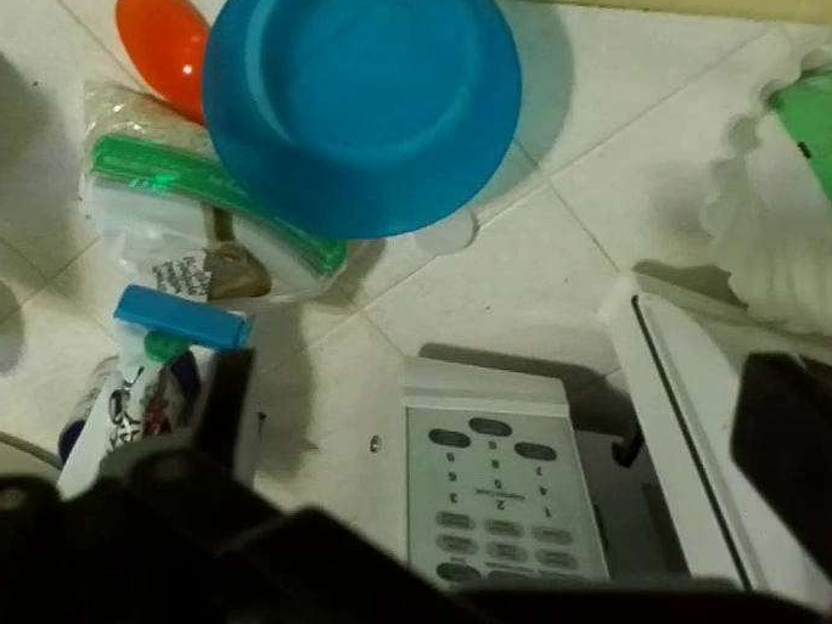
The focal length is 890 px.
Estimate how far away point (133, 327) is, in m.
0.360
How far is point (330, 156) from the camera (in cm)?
39.0
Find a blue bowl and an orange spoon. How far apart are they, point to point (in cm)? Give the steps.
Blue bowl: pixel (361, 85), depth ≈ 37.7 cm
Orange spoon: pixel (164, 45), depth ≈ 36.4 cm
Offset in the image plane ≈ 8.2 cm
Depth offset = 37.7 - 36.4 = 1.3 cm
Distance = sqrt(offset in the image plane^2 + depth offset^2) = sqrt(8.2^2 + 1.3^2) = 8.3 cm
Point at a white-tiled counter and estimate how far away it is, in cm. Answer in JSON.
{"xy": [658, 80], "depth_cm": 36.9}
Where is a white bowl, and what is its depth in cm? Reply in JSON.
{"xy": [831, 269], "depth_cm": 38.6}
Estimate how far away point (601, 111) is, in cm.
37.7
